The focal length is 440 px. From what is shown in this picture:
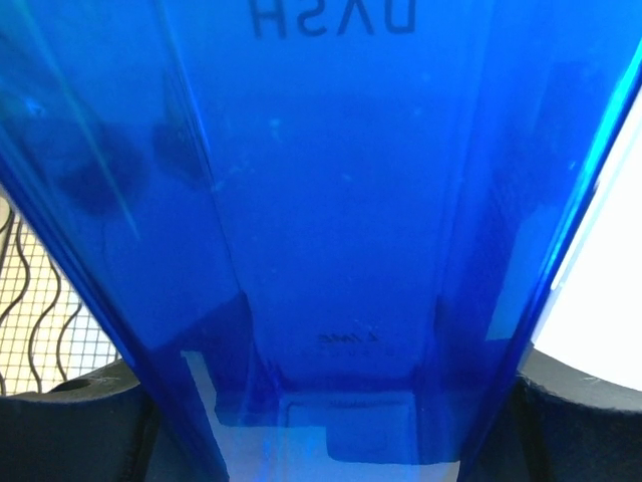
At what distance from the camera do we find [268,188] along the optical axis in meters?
0.058

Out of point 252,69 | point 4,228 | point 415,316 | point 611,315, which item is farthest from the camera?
point 4,228

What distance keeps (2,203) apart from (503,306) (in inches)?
22.33

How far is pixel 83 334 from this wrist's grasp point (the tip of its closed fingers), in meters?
0.490

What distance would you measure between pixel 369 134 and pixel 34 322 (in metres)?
0.612

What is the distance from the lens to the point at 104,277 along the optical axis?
0.067 m

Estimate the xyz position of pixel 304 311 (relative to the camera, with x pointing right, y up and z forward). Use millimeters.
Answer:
(-3, -12, 71)

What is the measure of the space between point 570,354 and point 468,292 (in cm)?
39.3

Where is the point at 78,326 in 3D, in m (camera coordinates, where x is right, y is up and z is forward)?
(-0.294, -0.104, 0.540)

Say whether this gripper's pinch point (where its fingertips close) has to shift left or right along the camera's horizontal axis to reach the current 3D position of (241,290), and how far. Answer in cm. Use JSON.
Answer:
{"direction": "left", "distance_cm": 1.8}

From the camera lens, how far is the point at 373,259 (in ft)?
0.211

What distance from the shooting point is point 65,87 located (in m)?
0.052

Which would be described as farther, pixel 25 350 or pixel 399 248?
pixel 25 350

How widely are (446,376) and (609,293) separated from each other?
38.1 centimetres

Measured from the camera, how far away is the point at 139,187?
5.8cm

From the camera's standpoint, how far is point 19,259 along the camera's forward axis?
1.690 feet

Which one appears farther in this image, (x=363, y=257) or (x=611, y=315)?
(x=611, y=315)

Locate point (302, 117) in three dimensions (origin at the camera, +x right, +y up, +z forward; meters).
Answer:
(-0.002, 0.015, 0.053)

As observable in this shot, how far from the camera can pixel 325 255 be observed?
0.064 metres

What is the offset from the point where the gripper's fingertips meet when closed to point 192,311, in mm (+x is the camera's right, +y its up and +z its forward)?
(-26, 17, -78)

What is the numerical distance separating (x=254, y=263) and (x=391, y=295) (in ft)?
0.072

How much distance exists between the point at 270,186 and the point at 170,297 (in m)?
0.025

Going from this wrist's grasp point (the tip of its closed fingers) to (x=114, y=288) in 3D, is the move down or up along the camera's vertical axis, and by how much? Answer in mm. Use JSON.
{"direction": "up", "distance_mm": 21}

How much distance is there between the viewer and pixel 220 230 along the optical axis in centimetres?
6.2

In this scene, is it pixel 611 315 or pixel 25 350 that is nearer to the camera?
pixel 611 315

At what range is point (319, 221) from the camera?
6.1 centimetres

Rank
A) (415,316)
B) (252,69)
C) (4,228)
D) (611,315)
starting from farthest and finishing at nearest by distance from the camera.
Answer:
(4,228) > (611,315) > (415,316) > (252,69)
